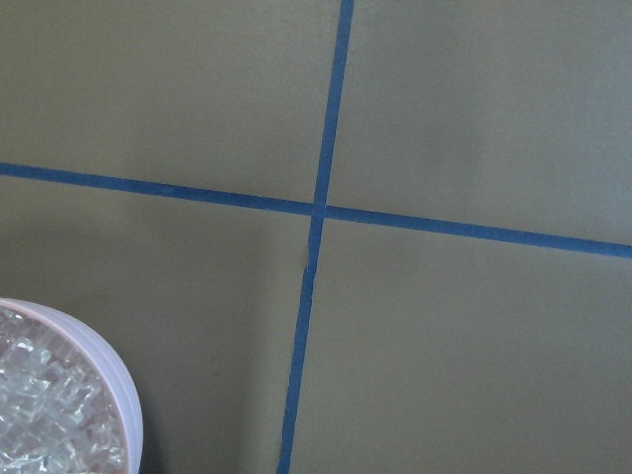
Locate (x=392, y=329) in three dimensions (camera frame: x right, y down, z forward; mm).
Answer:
(61, 74, 366)

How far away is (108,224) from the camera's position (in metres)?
0.368

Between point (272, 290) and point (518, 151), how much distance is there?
22.4 centimetres

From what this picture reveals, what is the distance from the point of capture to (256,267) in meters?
0.367

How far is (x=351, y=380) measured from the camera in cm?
36.6

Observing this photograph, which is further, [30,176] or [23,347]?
[30,176]

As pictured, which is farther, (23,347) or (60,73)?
(60,73)

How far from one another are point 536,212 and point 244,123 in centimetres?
24.2

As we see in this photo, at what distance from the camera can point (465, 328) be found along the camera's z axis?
1.198 ft

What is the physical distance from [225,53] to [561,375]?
37.1cm

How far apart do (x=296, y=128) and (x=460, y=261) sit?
16.8 centimetres

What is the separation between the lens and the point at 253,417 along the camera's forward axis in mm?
367

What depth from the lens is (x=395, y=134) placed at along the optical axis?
0.365 m

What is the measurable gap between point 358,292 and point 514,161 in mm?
162

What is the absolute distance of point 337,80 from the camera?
1.200 feet

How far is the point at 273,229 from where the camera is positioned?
367 millimetres

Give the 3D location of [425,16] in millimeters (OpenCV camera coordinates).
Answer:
(87, -176, 365)

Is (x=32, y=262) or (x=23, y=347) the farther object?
(x=32, y=262)

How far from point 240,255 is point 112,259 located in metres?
0.103

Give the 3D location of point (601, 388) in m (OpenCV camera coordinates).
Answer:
(0.228, 0.120, 0.364)

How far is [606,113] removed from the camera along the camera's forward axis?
36.3cm
